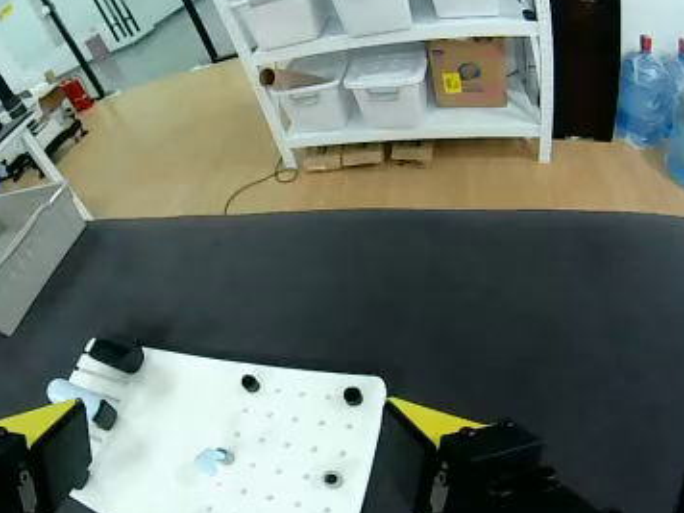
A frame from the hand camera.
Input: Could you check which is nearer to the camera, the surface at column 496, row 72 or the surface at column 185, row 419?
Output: the surface at column 185, row 419
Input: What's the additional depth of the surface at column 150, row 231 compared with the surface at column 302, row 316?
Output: 13.8 cm
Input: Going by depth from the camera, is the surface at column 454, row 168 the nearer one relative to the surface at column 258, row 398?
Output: no
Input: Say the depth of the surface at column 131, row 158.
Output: 241.0 cm
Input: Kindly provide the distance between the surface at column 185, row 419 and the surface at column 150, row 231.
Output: 28.2 cm
